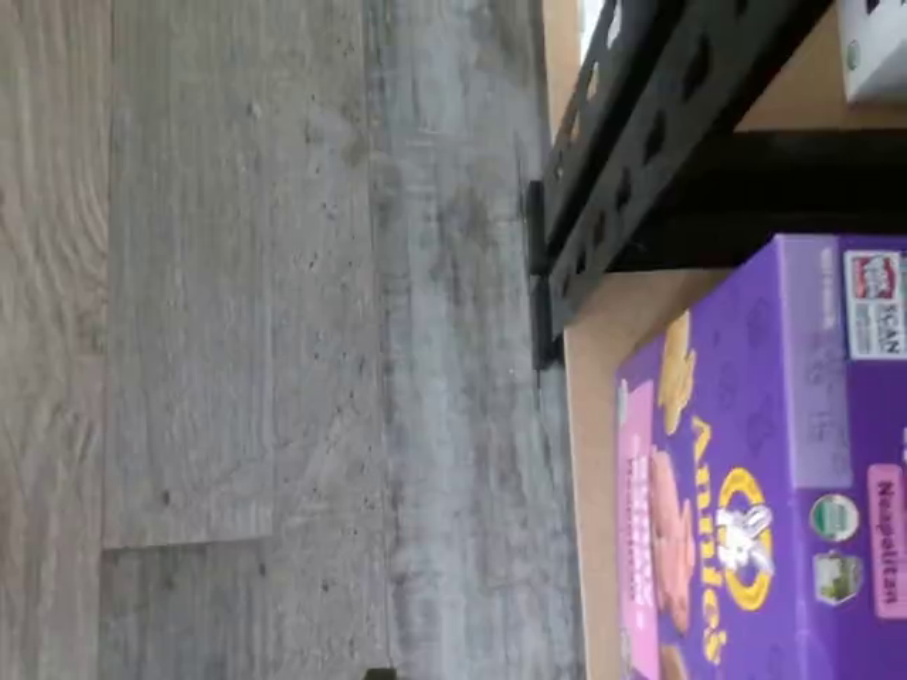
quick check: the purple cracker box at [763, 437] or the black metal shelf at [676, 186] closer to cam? The purple cracker box
